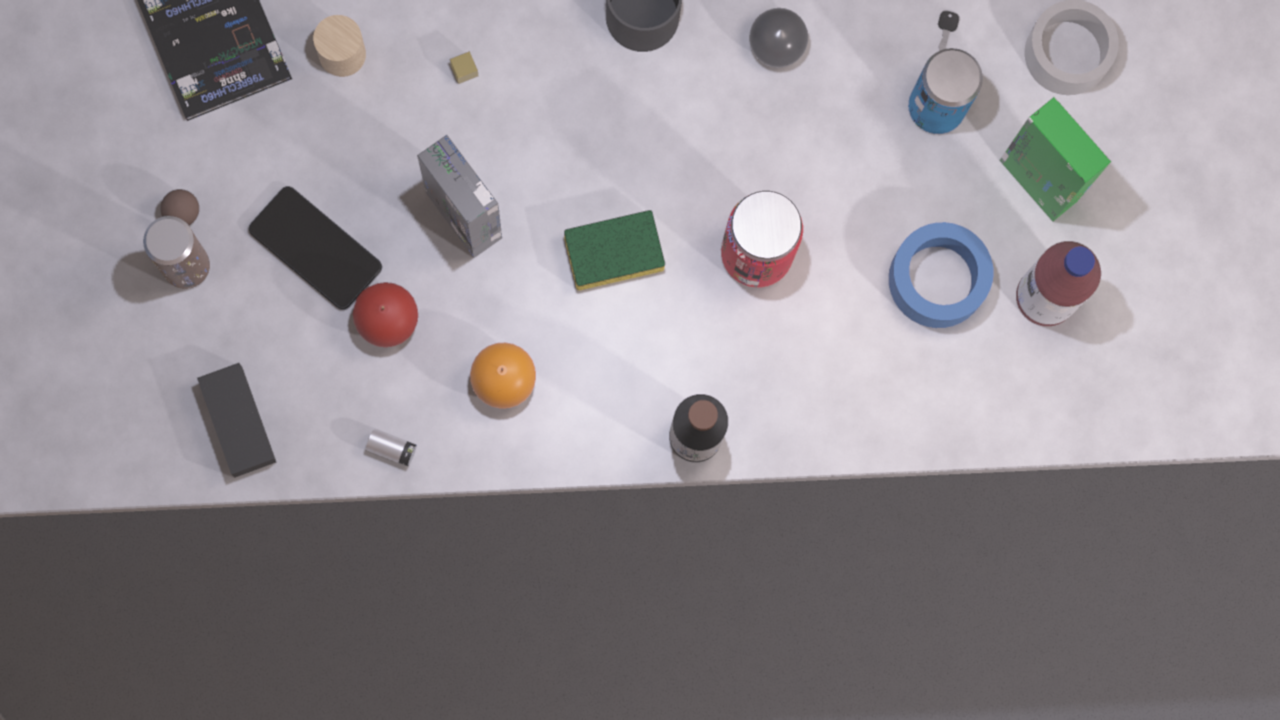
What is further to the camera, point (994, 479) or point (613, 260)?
point (994, 479)

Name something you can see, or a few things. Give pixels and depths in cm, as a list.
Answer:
- cube (464, 67): 278.6 cm
- can (176, 252): 262.8 cm

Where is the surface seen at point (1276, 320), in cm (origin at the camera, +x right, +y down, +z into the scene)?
(71.2, -4.4, 278.8)

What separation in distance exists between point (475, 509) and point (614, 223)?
95.7cm

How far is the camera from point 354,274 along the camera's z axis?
2.76 meters

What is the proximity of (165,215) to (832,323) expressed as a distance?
29.37 inches

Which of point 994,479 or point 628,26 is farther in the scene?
point 994,479

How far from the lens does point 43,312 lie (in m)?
2.75

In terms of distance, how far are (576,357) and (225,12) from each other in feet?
1.82

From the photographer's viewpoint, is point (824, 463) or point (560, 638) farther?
point (560, 638)

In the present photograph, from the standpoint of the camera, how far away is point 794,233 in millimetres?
2647

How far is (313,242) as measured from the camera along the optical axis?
2763mm

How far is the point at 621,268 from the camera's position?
2745 millimetres

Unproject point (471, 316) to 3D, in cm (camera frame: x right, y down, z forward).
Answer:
(-18.7, -4.8, 276.2)

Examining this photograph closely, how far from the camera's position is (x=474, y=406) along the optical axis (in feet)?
9.00

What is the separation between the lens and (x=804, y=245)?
2787 mm

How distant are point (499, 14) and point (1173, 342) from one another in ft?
2.76

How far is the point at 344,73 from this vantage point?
2793mm
